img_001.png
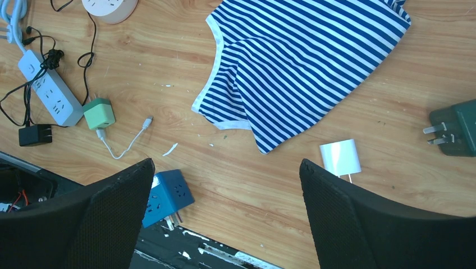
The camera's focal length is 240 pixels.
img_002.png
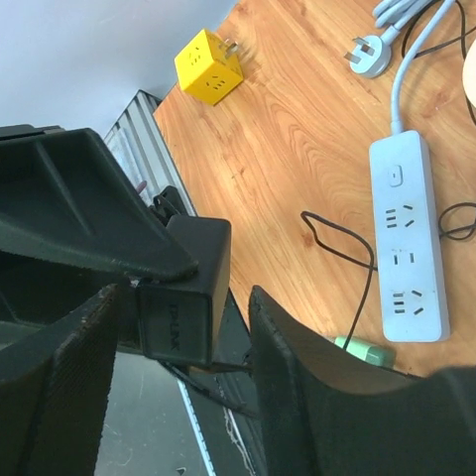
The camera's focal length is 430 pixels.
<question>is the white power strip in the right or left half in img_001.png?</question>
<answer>left</answer>
